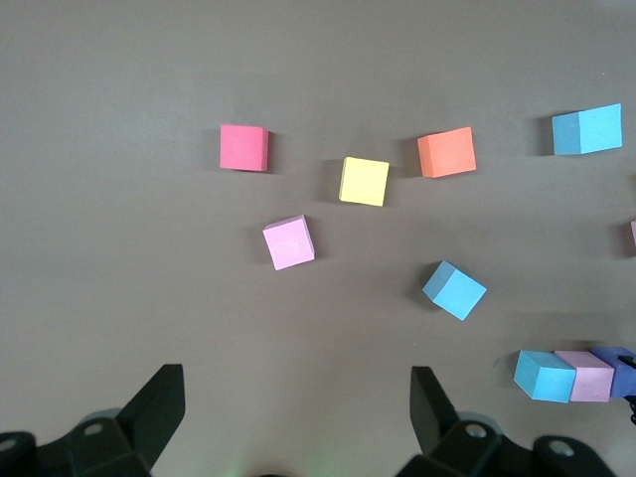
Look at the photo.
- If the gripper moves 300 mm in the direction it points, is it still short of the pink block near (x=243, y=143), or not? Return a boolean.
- true
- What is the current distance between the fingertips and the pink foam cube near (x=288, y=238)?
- 406 mm
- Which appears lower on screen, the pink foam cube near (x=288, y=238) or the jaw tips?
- the jaw tips
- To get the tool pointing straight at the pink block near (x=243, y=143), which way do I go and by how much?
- 98 mm left and 167 mm up
